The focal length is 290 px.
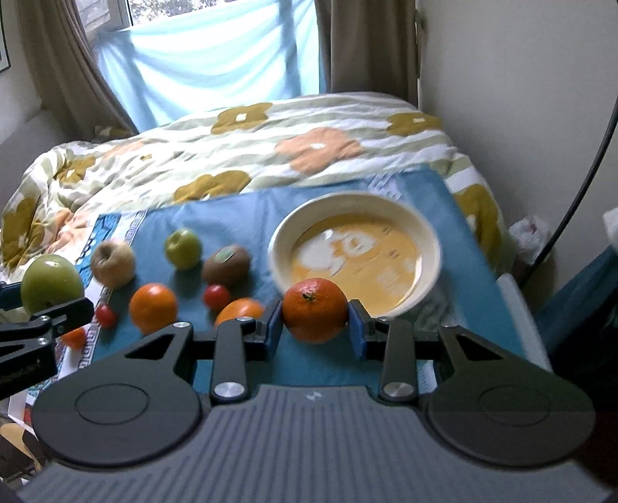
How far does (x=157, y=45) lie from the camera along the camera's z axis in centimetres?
118.2

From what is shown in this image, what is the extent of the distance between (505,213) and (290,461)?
3.647 feet

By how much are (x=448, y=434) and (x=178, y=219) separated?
0.490 metres

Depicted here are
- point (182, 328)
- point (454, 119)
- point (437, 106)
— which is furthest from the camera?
point (437, 106)

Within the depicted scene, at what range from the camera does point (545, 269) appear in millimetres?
682

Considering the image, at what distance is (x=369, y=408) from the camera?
0.168 ft

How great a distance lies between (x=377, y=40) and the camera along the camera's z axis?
1198 millimetres

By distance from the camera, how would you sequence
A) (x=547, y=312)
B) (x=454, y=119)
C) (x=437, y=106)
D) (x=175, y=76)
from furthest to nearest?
(x=175, y=76) > (x=437, y=106) > (x=454, y=119) > (x=547, y=312)

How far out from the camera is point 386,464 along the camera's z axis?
36 mm

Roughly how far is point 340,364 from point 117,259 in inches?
12.46

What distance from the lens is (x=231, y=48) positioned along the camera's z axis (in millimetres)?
1294

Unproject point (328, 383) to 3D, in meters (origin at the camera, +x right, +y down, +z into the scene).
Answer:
(0.015, 0.139, 0.255)

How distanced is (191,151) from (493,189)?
3.911ft

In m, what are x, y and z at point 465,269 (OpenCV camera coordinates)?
(0.191, 0.038, 0.322)

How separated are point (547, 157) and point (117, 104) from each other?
2.091 m

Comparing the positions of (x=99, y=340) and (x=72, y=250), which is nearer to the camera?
(x=99, y=340)

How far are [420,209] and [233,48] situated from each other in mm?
1473

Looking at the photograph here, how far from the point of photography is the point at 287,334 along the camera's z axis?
29.4 cm

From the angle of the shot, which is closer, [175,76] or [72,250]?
[72,250]

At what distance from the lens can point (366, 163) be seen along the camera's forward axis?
0.857m

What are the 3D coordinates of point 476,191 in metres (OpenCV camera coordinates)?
(0.433, -0.127, 0.670)

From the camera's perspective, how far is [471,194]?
2.187ft

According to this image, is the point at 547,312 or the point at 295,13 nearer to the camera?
the point at 547,312
